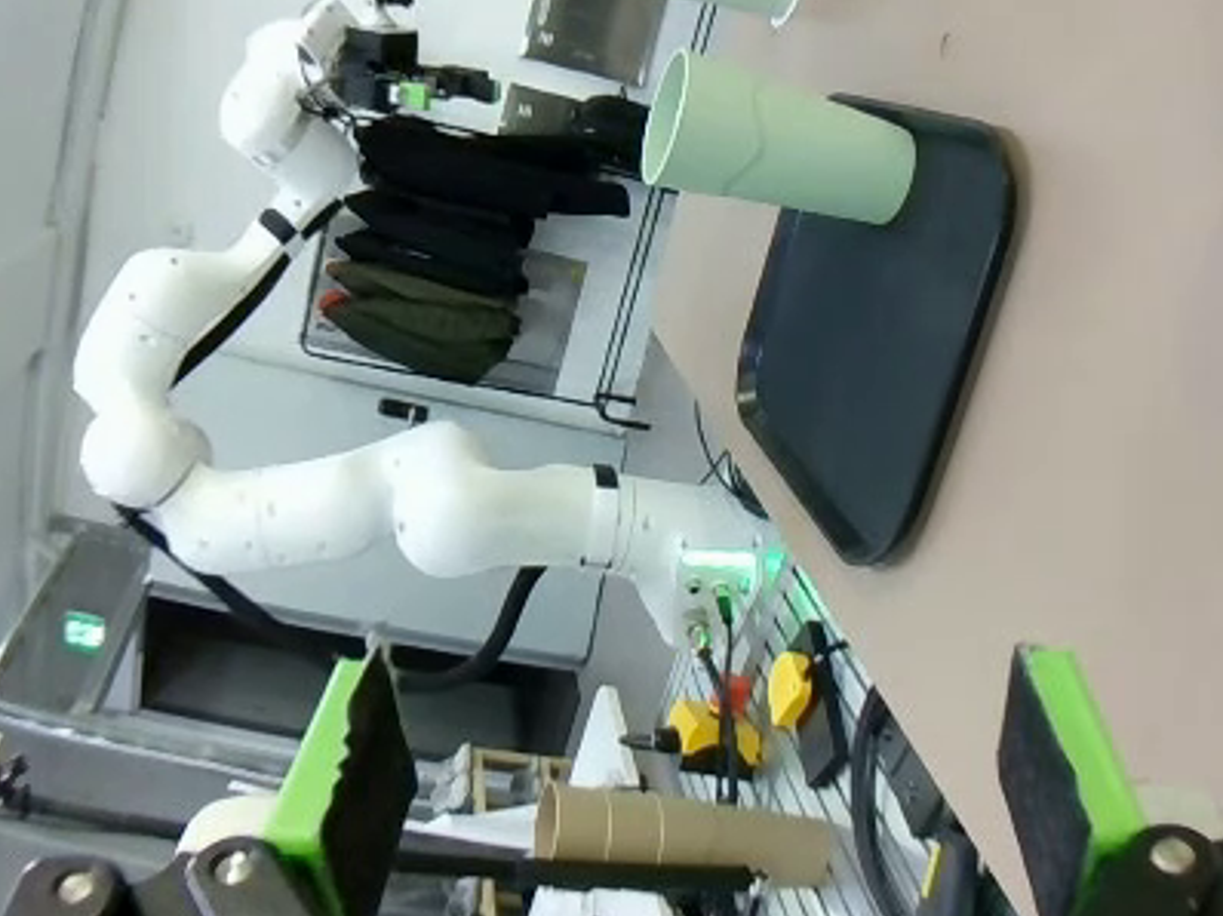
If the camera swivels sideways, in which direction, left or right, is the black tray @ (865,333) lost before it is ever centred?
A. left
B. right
A
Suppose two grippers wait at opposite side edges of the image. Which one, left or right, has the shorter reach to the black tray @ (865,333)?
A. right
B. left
A
